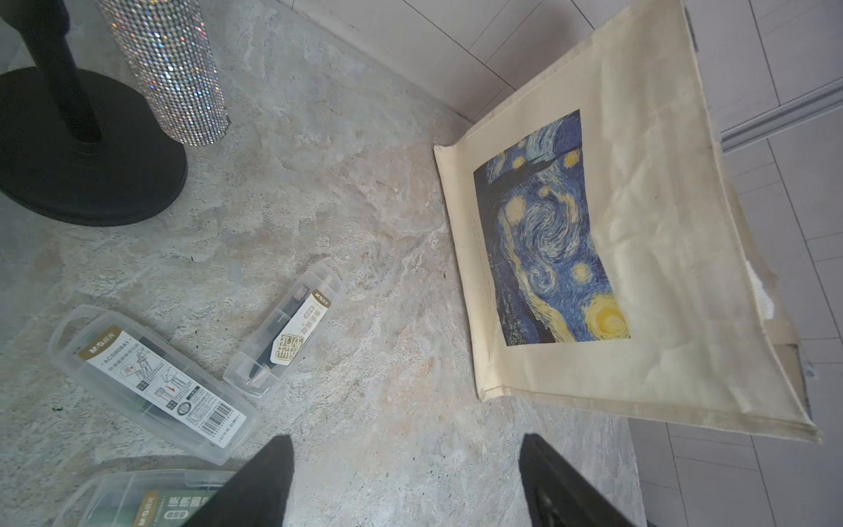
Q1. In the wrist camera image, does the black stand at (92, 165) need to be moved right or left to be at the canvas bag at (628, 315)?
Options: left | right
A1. right

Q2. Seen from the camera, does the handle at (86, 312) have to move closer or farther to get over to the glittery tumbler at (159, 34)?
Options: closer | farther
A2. closer

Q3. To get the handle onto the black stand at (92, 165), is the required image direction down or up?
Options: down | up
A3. up

